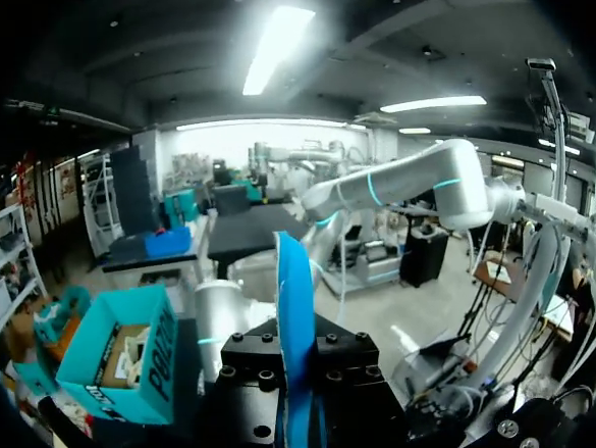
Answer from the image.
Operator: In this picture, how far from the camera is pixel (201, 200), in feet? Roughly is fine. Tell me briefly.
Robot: Its depth is about 20 ft.
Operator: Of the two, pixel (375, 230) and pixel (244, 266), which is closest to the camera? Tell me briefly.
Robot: Pixel (375, 230) is nearer the lens.
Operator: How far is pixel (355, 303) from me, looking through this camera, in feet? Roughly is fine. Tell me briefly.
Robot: 6 ft.
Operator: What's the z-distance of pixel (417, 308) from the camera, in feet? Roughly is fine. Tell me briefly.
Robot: Looks like 5 ft.
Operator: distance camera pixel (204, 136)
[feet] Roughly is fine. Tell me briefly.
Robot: Roughly 19 ft from the viewpoint.
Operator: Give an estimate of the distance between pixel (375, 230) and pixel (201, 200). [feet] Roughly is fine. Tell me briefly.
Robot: Around 18 ft, point to point.
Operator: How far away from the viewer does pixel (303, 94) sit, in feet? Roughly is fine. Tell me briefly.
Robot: Around 18 ft.
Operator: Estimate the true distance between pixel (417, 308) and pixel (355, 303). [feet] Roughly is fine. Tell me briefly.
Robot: Approximately 2 ft.
